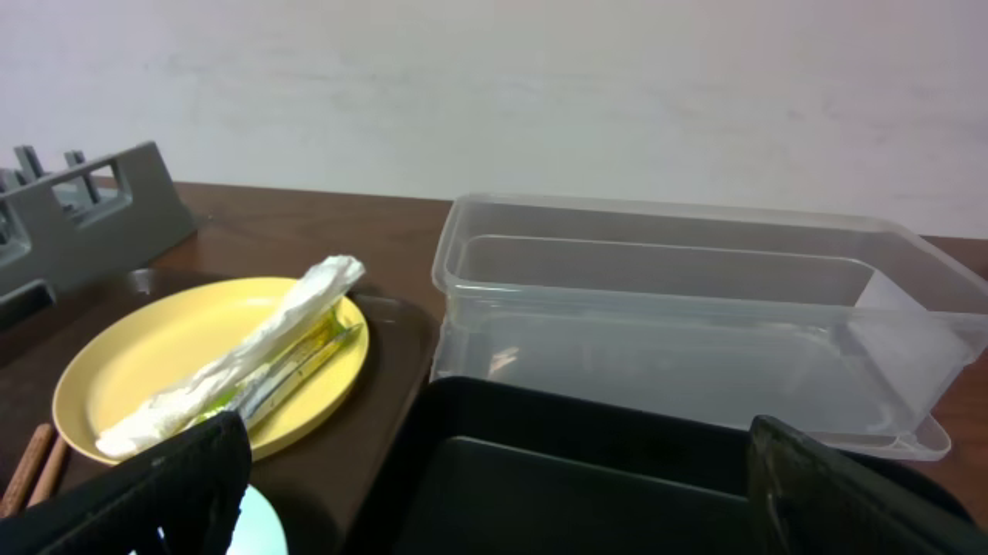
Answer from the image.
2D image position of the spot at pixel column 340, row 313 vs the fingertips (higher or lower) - higher
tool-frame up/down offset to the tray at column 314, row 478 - down by 6 inches
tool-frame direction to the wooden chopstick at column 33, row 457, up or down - down
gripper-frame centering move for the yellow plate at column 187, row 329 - left by 9 inches, then down by 5 inches
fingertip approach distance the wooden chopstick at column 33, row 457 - 5 inches
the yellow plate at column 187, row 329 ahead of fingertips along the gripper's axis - 10 inches
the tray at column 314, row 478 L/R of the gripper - left
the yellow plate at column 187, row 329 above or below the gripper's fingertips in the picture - above
